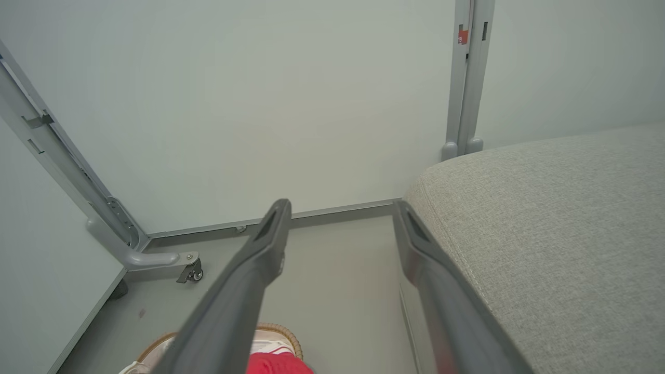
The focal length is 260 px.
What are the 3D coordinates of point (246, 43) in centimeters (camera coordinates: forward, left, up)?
(52.1, 17.8, 29.5)

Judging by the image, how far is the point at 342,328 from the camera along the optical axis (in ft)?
1.790

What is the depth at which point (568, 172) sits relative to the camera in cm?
29.5

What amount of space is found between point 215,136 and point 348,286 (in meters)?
0.497

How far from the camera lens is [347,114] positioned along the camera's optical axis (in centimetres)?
60.9

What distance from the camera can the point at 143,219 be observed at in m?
0.776

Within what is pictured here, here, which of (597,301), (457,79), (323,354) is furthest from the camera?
(457,79)

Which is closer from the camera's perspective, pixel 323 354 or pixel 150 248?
pixel 323 354

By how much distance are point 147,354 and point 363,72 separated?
0.676 meters

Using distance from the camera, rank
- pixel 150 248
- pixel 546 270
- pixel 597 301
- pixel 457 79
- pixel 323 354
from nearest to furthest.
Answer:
pixel 597 301 < pixel 546 270 < pixel 323 354 < pixel 457 79 < pixel 150 248

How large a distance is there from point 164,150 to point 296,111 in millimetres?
364

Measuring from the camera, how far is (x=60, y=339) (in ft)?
1.662

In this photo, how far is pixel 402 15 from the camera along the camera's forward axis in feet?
1.648

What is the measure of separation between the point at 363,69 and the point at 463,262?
450mm

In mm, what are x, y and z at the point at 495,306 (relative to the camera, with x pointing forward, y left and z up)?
(215, -140, -104)

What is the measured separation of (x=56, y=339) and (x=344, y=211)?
2.486ft

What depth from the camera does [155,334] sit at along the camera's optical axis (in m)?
0.607

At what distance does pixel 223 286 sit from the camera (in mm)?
70

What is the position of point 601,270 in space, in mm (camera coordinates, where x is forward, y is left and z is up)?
(195, -217, -68)

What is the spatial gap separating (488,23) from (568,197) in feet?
1.418

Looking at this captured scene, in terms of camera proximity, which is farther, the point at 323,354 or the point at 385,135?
the point at 385,135

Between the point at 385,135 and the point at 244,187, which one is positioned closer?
the point at 385,135

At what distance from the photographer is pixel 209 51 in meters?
0.527
